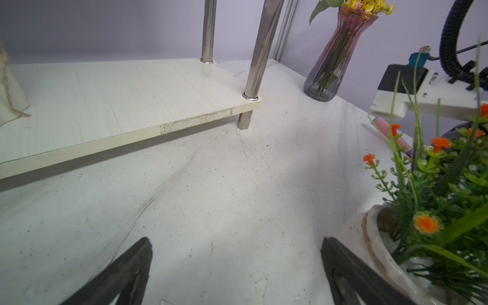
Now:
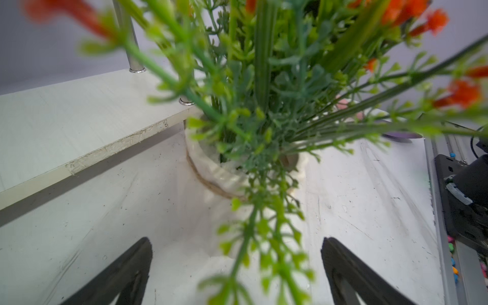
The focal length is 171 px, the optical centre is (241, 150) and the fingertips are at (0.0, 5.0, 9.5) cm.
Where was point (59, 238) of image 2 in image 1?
[140, 182]
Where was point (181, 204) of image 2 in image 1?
[232, 182]
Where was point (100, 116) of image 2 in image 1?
[181, 93]
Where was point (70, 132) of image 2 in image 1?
[161, 101]
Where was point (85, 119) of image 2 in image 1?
[171, 94]
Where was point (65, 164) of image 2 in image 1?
[160, 125]
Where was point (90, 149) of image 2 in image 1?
[177, 118]
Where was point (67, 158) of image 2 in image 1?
[161, 121]
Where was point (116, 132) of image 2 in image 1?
[194, 109]
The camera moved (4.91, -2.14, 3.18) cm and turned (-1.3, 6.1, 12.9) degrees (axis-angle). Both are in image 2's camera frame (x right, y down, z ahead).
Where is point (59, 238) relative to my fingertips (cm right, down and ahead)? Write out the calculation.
Match in image 1: (140, 182)
Lens distortion: small
Without the rotation = (140, 182) rotated by (1.3, -6.1, -12.9) degrees = (125, 205)
Parallax in x = 125 - 59 = 66 px
Pixels from centre = 125 - 241 = -116 px
Depth = (focal length * move right - pixels from centre * move ahead) / parallax = (171 * 4.91 - (-116) * 3.18) / 66 = (839.61 - (-368.88)) / 66 = 1208.49 / 66 = 18.3 cm
Right of the camera ~ -19.5 cm
Down from the camera ~ 8.9 cm
Offset = (right, down, depth) - fingertips = (-19.5, 8.9, 18.3) - (0.0, 5.0, 9.5) = (-19.5, 3.9, 8.8) cm
Between the fingers? no
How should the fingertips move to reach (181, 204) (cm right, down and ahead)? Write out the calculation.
Match in image 1: (232, 182)
Lens distortion: small
Without the rotation = (232, 182) rotated by (1.3, -6.1, -12.9) degrees = (221, 182)
Parallax in x = 221 - 181 = 40 px
Pixels from centre = 221 - 241 = -20 px
Depth = (focal length * move right - pixels from centre * move ahead) / parallax = (171 * 4.91 - (-20) * 3.18) / 40 = (839.61 - (-63.6)) / 40 = 903.21 / 40 = 22.6 cm
Right of the camera ~ -7.9 cm
Down from the camera ~ 6.7 cm
Offset = (right, down, depth) - fingertips = (-7.9, 6.7, 22.6) - (0.0, 5.0, 9.5) = (-7.9, 1.7, 13.1) cm
Between the fingers? no
